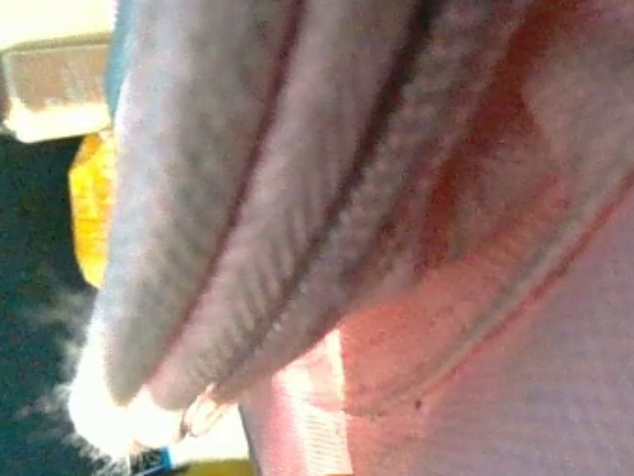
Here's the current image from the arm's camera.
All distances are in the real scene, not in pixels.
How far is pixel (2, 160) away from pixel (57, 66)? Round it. around 10 inches
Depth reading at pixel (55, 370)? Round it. around 27 inches
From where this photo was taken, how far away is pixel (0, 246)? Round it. around 26 inches
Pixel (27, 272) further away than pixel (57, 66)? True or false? true
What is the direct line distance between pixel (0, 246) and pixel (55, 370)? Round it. around 5 inches
